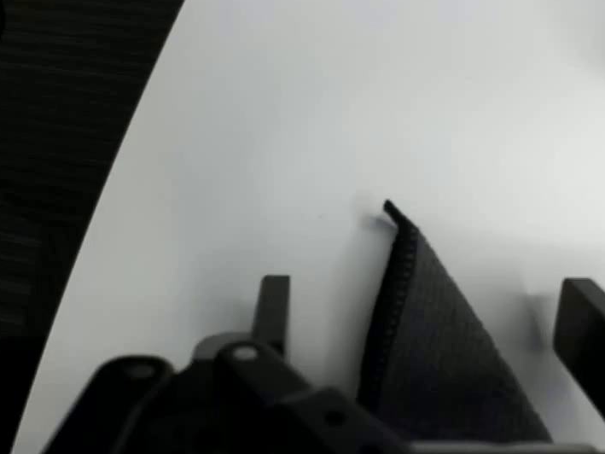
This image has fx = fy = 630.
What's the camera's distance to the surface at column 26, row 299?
Approx. 1.082m
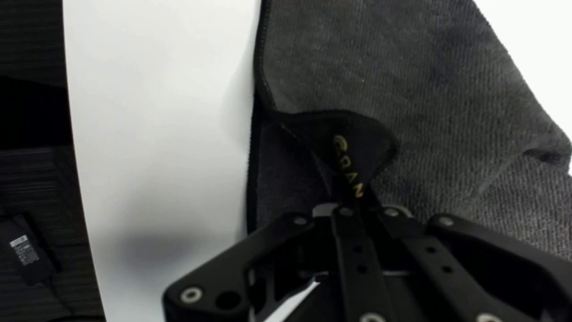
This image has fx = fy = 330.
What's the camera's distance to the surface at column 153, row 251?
Approx. 0.213m
